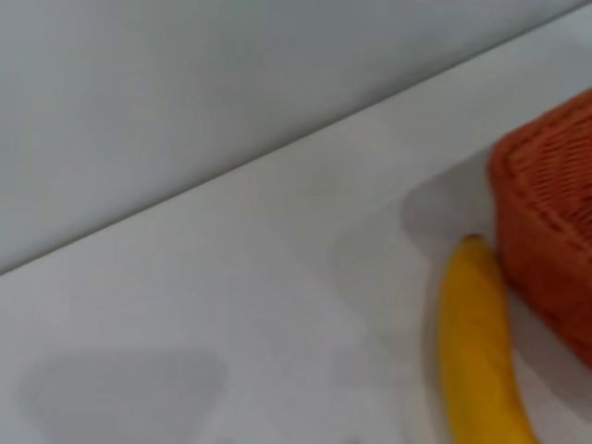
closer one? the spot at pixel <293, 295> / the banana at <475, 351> banana at <475, 351>
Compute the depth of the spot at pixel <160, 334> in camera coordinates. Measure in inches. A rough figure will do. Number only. 13
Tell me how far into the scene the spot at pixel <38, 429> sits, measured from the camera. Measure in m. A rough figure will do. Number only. 0.30
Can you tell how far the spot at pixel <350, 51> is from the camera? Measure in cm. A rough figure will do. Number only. 41
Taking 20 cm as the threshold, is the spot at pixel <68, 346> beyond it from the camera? Yes
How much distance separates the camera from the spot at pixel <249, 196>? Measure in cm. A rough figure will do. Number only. 40
